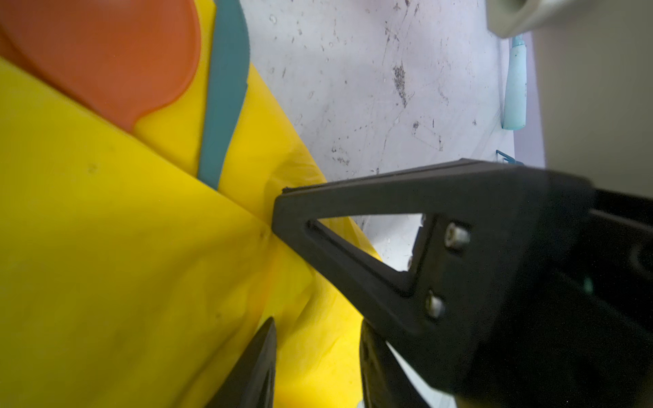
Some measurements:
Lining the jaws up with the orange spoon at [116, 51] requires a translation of 5.6 cm to the left and 9.4 cm up.
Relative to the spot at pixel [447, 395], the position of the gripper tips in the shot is higher.
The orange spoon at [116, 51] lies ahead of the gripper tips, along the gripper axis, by 1.4 cm.
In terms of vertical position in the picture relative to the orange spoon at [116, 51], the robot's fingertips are further down.
